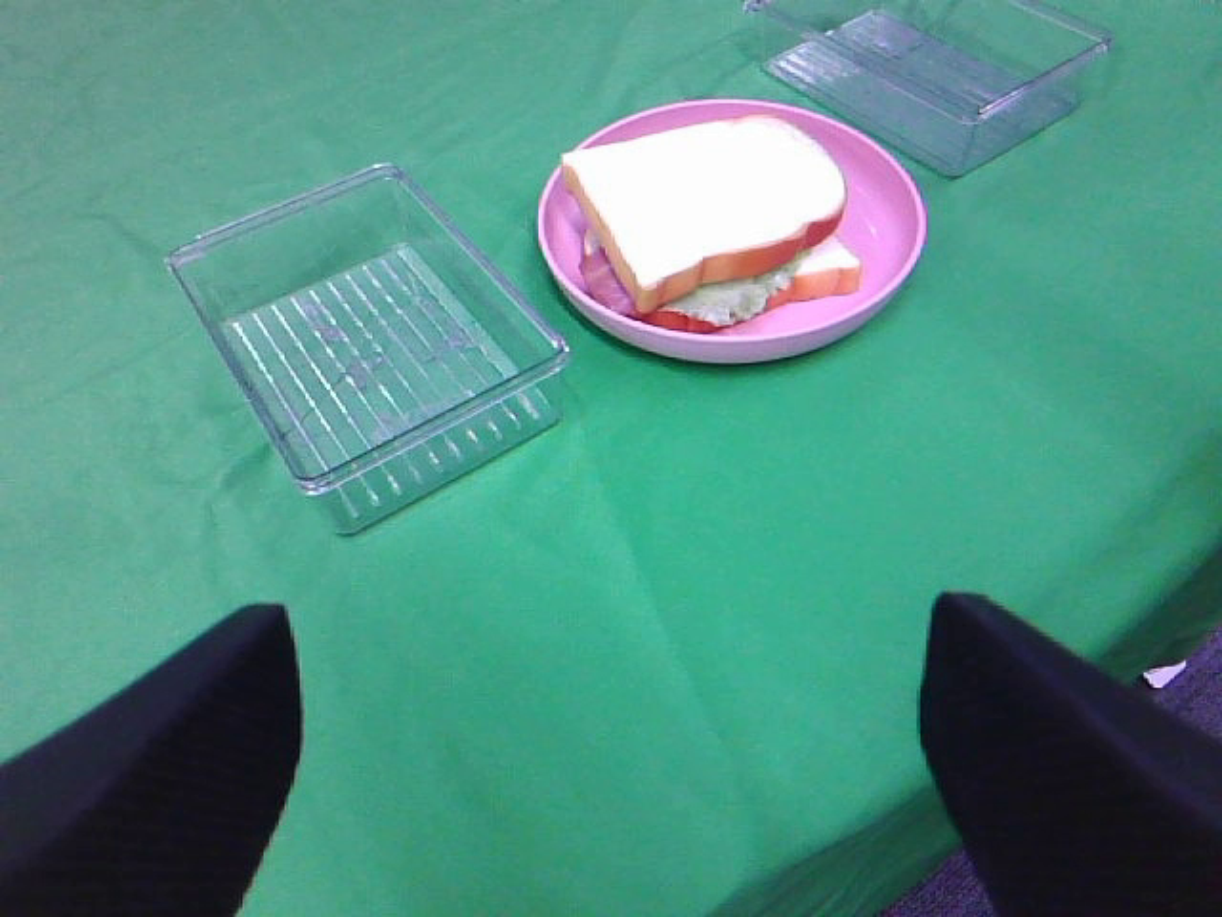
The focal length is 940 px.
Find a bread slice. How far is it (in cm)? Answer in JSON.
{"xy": [711, 201], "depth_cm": 48.8}
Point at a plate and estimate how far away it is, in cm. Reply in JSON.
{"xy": [884, 214], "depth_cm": 53.4}
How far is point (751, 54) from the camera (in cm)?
68.4
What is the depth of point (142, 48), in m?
0.733
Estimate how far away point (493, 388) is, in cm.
41.9
